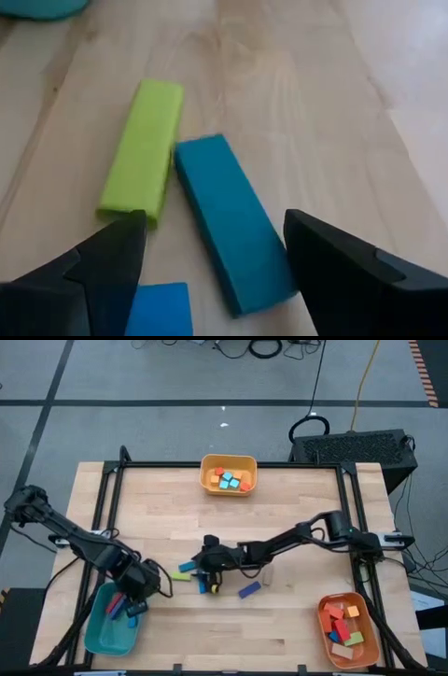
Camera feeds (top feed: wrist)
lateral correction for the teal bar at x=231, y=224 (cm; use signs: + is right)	0.6
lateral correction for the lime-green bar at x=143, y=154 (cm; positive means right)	-2.9
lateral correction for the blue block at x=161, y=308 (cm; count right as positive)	-1.8
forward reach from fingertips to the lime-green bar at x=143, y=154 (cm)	2.7
